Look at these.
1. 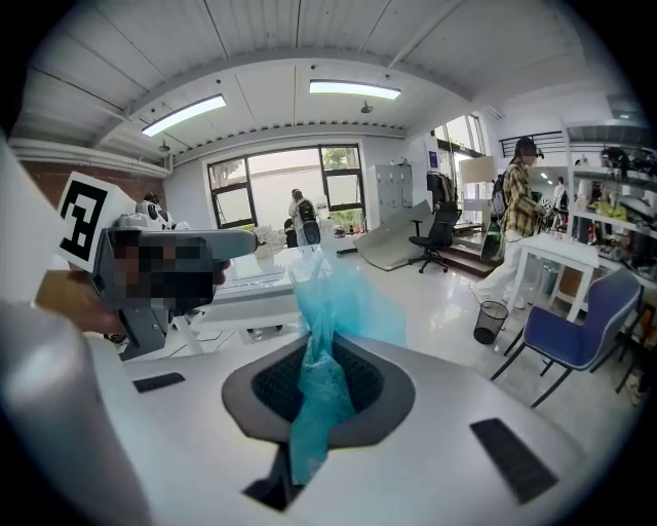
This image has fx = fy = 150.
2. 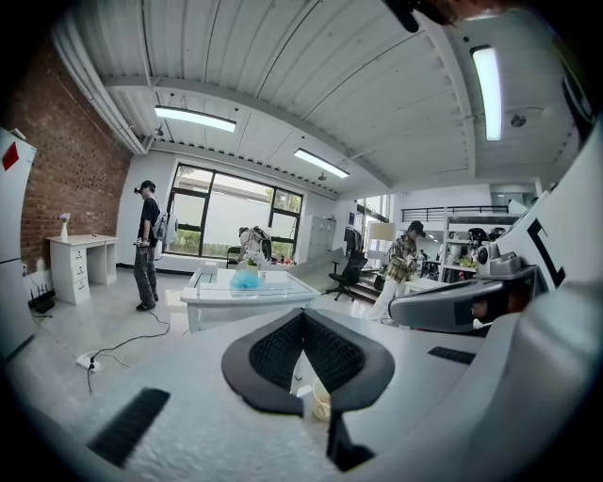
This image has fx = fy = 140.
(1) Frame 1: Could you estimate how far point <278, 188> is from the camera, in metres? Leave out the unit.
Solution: 3.24
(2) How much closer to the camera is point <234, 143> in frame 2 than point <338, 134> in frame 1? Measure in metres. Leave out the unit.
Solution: 0.44
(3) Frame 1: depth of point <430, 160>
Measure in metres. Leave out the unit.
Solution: 3.30
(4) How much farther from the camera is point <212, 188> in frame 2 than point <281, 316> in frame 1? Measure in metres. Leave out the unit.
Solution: 2.45
